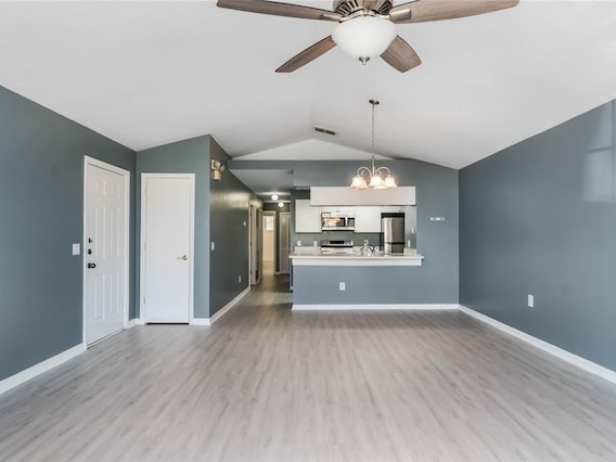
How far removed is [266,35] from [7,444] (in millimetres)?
3114

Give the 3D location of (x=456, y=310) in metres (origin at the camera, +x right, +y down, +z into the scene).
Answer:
(2.35, 1.26, 5.62)

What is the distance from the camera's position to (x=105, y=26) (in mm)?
2284

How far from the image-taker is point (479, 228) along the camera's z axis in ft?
16.7

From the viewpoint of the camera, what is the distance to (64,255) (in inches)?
135

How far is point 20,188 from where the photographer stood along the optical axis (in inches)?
114

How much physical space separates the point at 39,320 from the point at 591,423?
4228 mm

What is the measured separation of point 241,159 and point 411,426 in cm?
492

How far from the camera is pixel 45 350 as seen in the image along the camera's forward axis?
3.14m

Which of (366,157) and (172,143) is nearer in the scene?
(172,143)

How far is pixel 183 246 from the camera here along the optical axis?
484 centimetres

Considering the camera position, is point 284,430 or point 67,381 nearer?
point 284,430

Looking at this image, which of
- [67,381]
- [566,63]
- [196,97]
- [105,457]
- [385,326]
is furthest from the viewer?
[385,326]

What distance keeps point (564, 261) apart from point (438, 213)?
2.53m

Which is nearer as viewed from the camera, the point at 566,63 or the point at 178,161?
the point at 566,63

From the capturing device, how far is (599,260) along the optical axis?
9.86 feet

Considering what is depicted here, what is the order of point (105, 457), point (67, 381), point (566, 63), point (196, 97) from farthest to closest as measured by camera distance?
point (196, 97) → point (67, 381) → point (566, 63) → point (105, 457)

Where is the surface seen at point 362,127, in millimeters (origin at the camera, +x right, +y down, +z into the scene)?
(740, -1397, 4794)

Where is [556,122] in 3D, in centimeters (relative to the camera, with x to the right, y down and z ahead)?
(241, -106, 342)

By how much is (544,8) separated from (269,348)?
140 inches

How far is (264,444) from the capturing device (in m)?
2.04

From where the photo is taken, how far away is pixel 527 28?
2.24 m

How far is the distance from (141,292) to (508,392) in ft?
14.3
